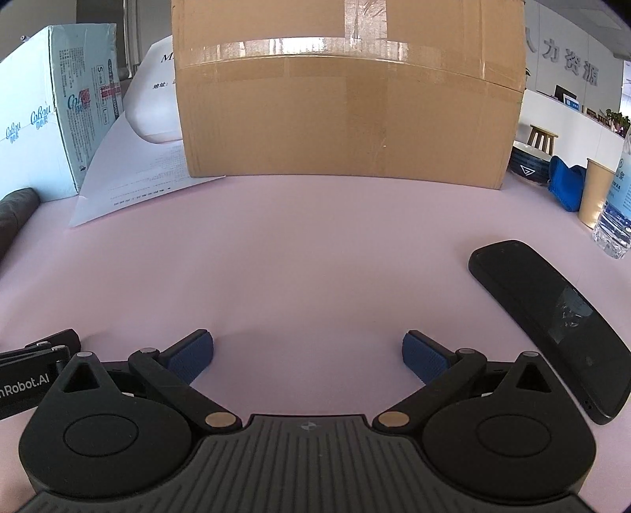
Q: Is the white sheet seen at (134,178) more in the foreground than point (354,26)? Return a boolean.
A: false
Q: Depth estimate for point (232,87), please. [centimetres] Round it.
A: 27
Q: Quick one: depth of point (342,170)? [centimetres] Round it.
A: 33
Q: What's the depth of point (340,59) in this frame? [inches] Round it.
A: 10
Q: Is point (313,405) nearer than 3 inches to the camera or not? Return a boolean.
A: false
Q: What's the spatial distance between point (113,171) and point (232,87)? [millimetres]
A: 239
